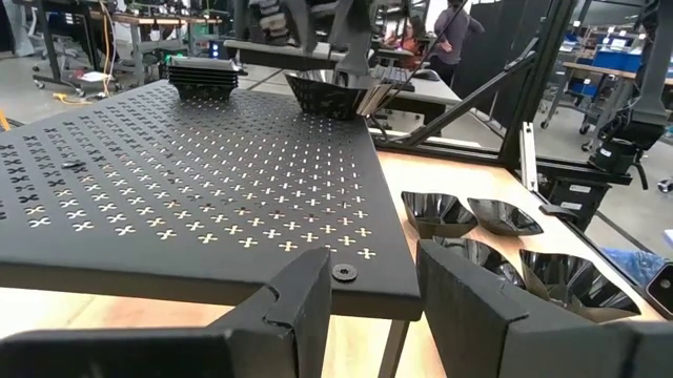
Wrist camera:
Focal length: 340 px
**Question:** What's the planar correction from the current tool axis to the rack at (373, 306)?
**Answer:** Shift 0.002m to the right and 0.025m down.

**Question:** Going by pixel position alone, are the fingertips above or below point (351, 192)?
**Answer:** In the picture, the fingertips are below point (351, 192).

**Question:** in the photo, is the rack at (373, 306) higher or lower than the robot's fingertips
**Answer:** In the photo, the rack at (373, 306) appears lower than the robot's fingertips.

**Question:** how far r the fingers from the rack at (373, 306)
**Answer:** 0.026m, roughly.

